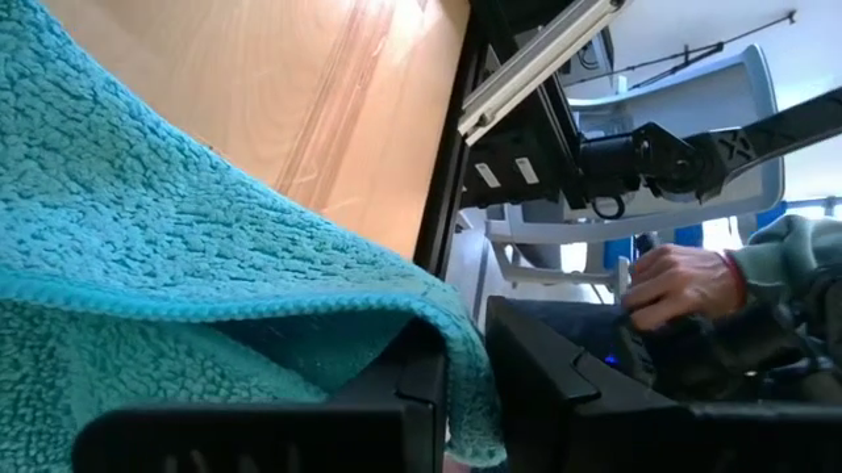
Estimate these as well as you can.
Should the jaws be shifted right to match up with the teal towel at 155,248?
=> No
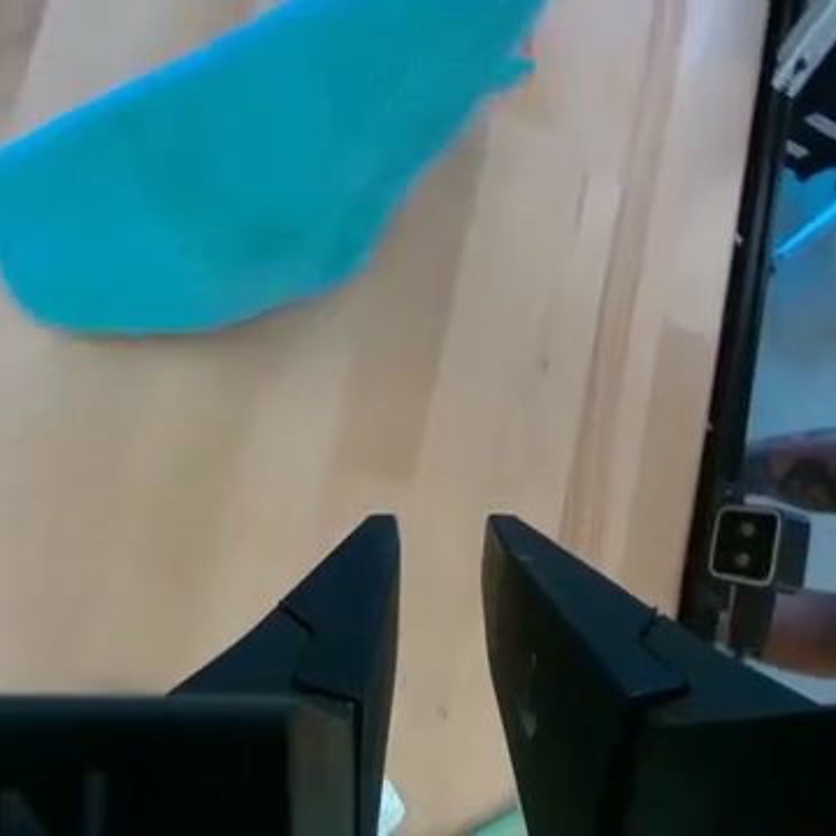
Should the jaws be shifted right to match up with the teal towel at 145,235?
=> No
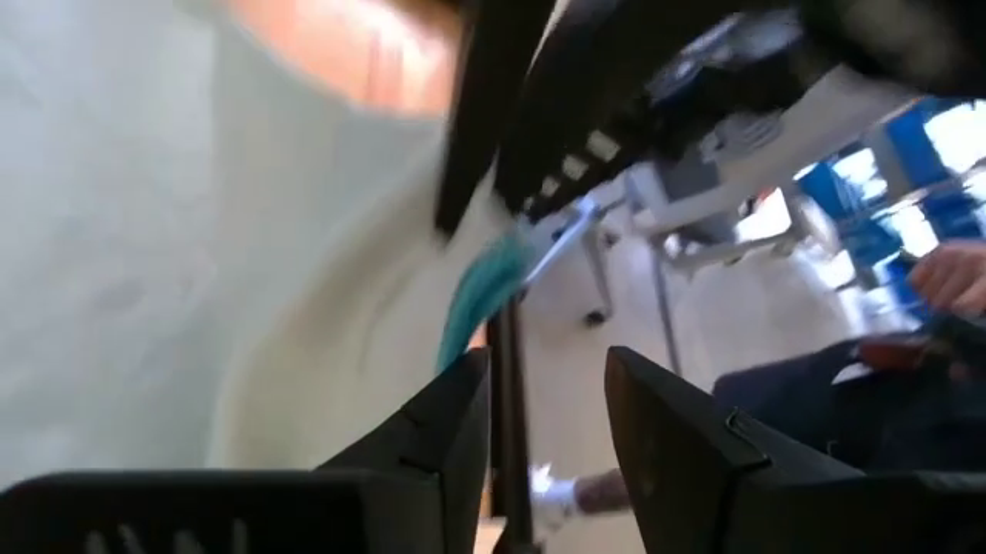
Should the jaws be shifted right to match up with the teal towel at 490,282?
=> No
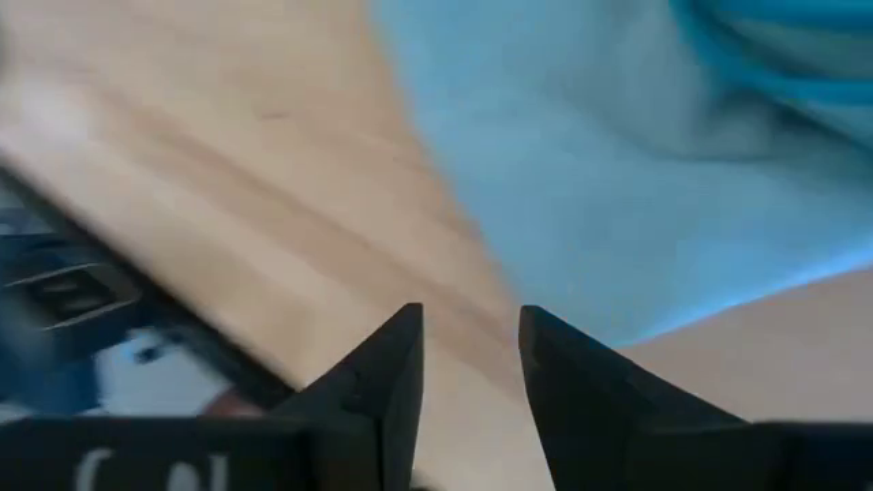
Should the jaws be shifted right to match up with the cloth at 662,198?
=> Yes
